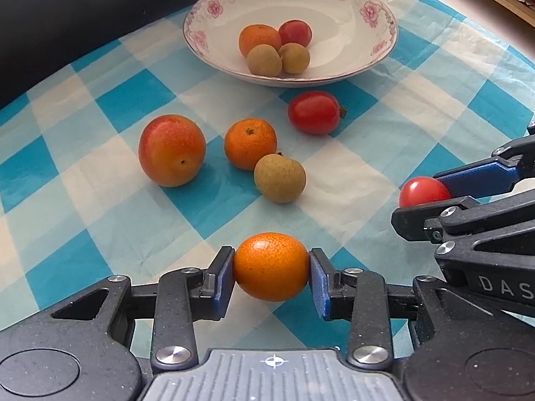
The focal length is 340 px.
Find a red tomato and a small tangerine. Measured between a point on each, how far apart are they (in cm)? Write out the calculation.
Red tomato: at (295, 32), depth ~ 25.8 cm
Small tangerine: at (271, 266), depth ~ 13.3 cm
Offset in the image plane ~ 15.7 cm
Depth offset = 25.8 - 13.3 = 12.5 cm
Total distance = sqrt(offset in the image plane**2 + depth offset**2) = sqrt(15.7**2 + 12.5**2) = 20.1 cm
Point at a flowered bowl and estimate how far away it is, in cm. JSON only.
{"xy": [383, 24], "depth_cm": 26.5}
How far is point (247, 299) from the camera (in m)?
0.171
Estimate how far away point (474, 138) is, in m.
0.229
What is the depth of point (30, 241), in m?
0.181
